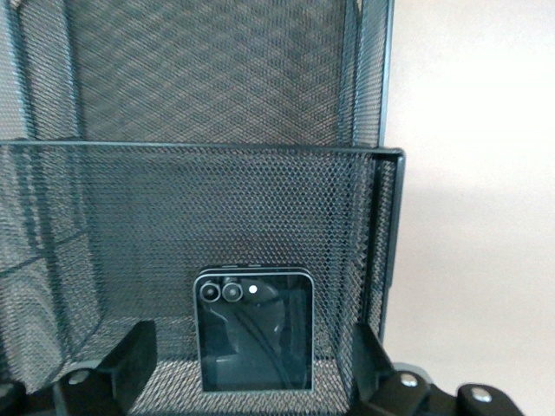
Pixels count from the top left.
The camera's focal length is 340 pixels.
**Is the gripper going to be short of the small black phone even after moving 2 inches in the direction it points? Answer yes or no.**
No

